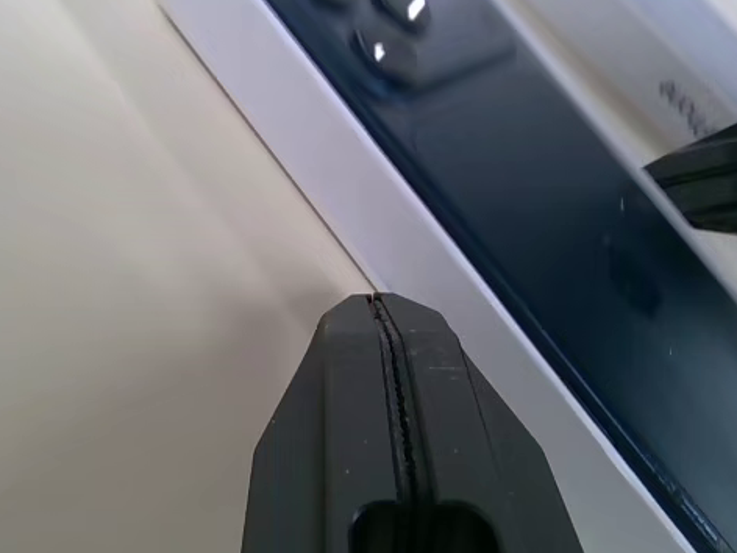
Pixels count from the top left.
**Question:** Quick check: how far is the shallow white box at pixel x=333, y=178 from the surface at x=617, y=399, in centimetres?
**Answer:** approximately 6.3 centimetres

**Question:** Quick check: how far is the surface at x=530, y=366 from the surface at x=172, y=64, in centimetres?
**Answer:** approximately 9.1 centimetres

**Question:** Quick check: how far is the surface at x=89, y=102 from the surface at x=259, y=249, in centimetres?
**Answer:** approximately 4.1 centimetres

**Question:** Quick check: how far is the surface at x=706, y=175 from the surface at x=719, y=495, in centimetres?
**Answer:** approximately 10.4 centimetres

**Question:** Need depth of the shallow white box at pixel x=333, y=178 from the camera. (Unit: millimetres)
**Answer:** approximately 114 millimetres

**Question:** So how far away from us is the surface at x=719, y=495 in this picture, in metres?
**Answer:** approximately 0.112 metres

